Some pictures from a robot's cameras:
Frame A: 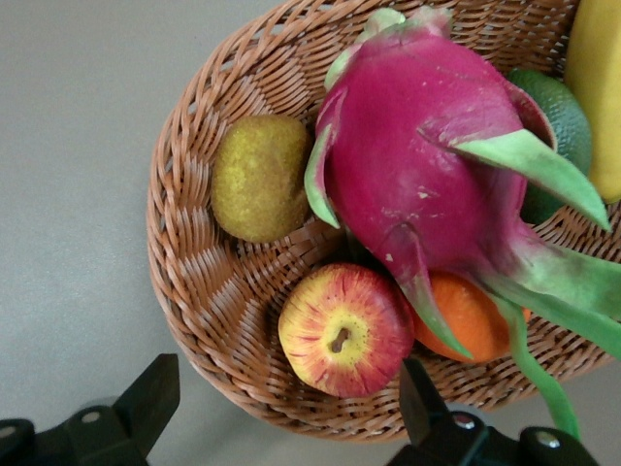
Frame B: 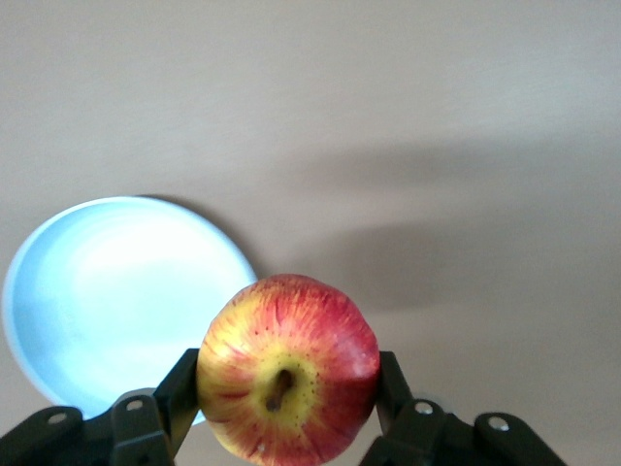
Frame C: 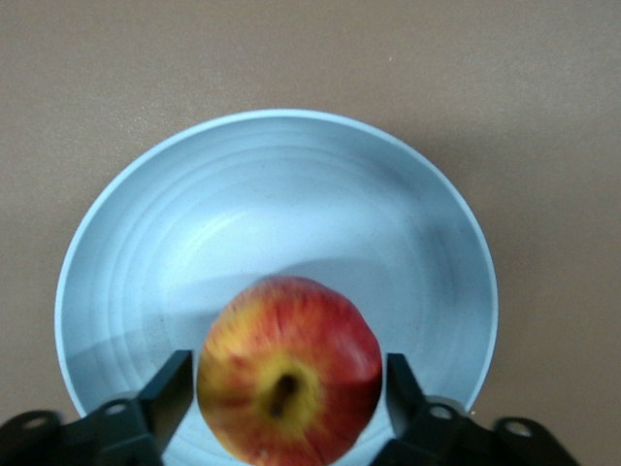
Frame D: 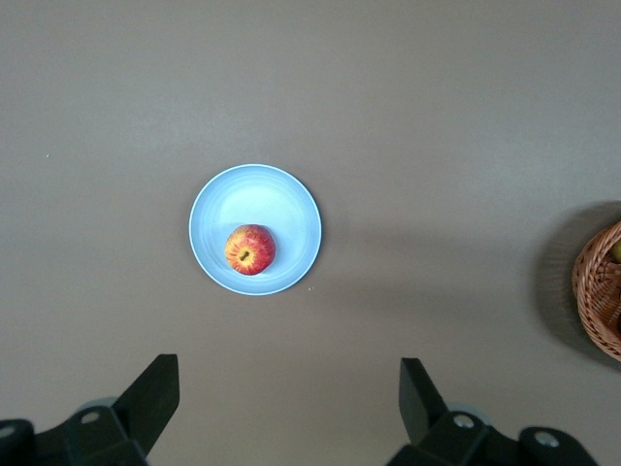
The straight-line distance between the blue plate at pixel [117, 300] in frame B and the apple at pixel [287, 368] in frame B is 24 centimetres.
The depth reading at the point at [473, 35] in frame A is 23 centimetres.
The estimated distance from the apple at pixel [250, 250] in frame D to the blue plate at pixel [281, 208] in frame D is 9 centimetres.
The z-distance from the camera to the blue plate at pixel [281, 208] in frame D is 58 centimetres.
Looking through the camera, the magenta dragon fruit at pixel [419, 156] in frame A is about 15 centimetres away.
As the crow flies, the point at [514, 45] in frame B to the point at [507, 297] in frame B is 20 centimetres.
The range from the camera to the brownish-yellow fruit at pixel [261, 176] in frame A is 18 centimetres.
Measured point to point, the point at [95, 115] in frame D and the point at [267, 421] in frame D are 57 centimetres apart.
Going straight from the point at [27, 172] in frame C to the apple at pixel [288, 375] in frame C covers 15 centimetres.
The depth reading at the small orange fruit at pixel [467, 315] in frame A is 19 centimetres.
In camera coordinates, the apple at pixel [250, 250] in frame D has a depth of 53 centimetres.
